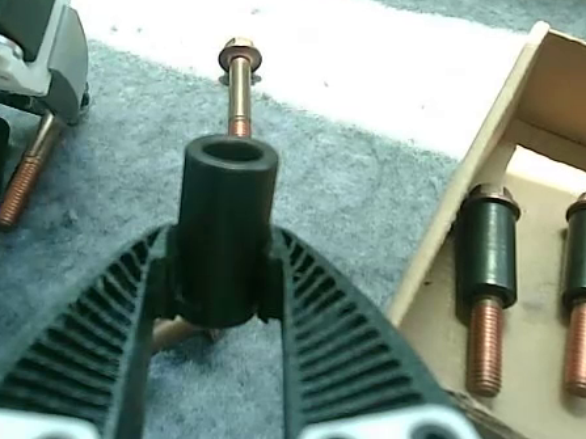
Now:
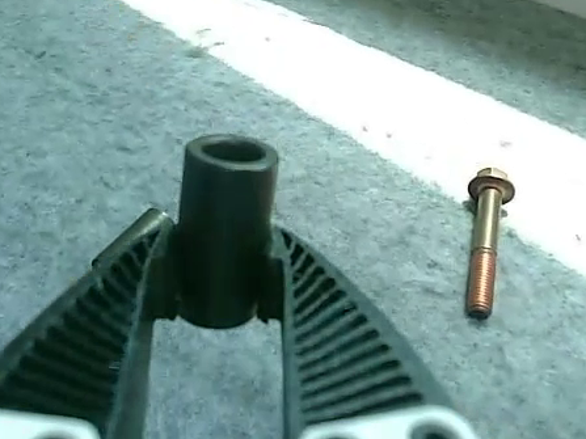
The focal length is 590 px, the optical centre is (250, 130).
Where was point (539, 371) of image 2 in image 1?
[299, 215]
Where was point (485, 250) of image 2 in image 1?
[239, 118]
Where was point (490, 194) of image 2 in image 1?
[239, 63]
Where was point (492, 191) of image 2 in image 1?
[240, 60]
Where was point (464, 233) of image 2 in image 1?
[222, 108]
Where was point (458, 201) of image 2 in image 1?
[213, 78]
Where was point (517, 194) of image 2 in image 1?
[264, 58]
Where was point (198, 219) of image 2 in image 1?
on the gripper
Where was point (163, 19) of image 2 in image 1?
out of view
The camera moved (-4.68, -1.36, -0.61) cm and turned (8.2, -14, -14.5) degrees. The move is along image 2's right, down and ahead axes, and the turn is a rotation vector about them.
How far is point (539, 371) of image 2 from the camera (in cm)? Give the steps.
Match in image 1: (299, 215)
Lens distortion: small
With the camera's turn undone = (299, 215) rotated by (-8.2, 14, 14.5) degrees = (416, 339)
Parallax in x = 416 − 539 = -123 px
Pixels from centre = 416 − 250 = 166 px
Depth = (focal length × move right − pixels from centre × move ahead) ÷ parallax = (590 × (-4.68) − 166 × (-0.61)) ÷ (-123) = (-2761.2 − (-101.26)) ÷ (-123) = -2659.94 ÷ (-123) = 21.6 cm
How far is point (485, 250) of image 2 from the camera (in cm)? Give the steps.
Match in image 1: (239, 118)
Lens distortion: small
With the camera's turn undone = (239, 118) rotated by (-8.2, 14, 14.5) degrees = (377, 219)
Parallax in x = 377 − 485 = -108 px
Pixels from centre = 377 − 250 = 127 px
Depth = (focal length × move right − pixels from centre × move ahead) ÷ parallax = (590 × (-4.68) − 127 × (-0.61)) ÷ (-108) = (-2761.2 − (-77.47)) ÷ (-108) = -2683.73 ÷ (-108) = 24.8 cm
